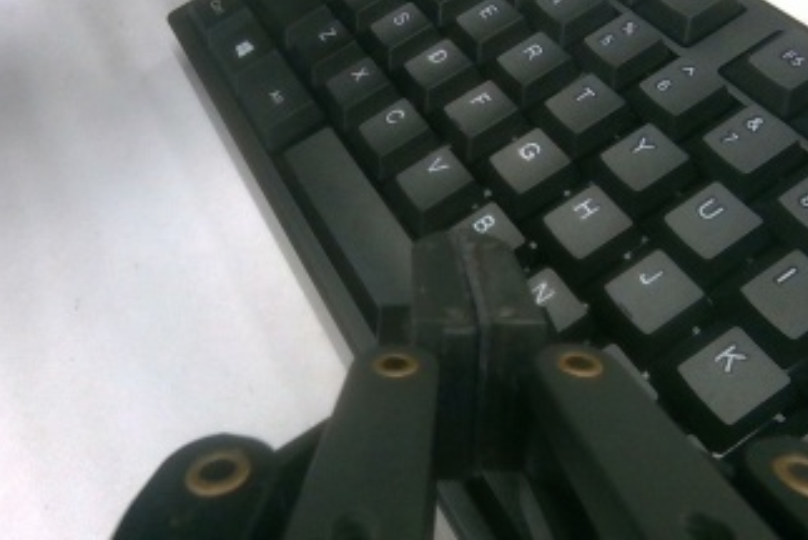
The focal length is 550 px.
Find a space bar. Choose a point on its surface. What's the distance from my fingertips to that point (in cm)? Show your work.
Where the fingertips would meet: pixel (451, 270), depth ≈ 11.2 cm
Space bar: pixel (355, 224), depth ≈ 12.4 cm
Forward = object depth − fingertip depth = 12.4 − 11.2 = 1.2 cm
Right of the fingertips ≈ -2.1 cm
Down from the fingertips ≈ -1.0 cm
Straight-line distance = √(forward² + right² + down²) = √(1.2² + (-2.1)² + (-1.0)²) = 2.6 cm
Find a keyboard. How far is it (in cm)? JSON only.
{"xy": [548, 94], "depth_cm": 13.0}
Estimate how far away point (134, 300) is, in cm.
14.6
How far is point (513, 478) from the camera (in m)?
0.076
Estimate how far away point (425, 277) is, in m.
0.082
